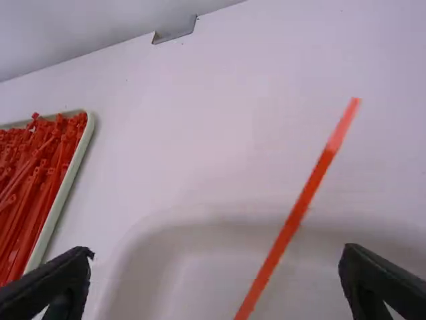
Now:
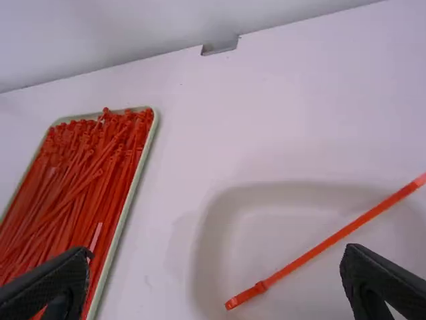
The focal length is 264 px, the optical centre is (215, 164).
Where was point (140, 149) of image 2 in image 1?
[66, 165]
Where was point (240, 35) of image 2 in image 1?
[199, 16]
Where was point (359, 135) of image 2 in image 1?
[349, 140]
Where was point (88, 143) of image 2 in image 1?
[6, 159]
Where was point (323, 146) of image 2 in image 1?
[297, 158]
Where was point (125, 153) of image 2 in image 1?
[47, 171]
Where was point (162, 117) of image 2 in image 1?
[99, 123]
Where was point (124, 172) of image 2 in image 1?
[42, 198]
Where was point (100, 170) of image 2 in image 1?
[13, 195]
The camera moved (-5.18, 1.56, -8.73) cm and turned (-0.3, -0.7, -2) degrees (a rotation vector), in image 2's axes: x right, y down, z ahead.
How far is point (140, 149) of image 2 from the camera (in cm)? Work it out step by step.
Match in image 1: (66, 165)
Lens distortion: small
With the camera's turn undone = (66, 165) rotated by (0.3, 0.7, 2) degrees = (70, 159)
Parallax in x = 70 - 140 = -70 px
Pixels from centre = 70 - 215 = -145 px
Depth = (focal length * move right - pixels from centre * move ahead) / parallax = (264 * (-5.18) - (-145) * (-8.73)) / (-70) = (-1367.52 - 1265.85) / (-70) = -2633.37 / (-70) = 37.6 cm
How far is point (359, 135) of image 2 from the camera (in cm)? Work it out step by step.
Match in image 1: (349, 140)
Lens distortion: small
With the camera's turn undone = (349, 140) rotated by (0.3, 0.7, 2) degrees = (354, 143)
Parallax in y = 143 - 135 = 8 px, too small to triangulate
Estimated depth: about 27.0 cm
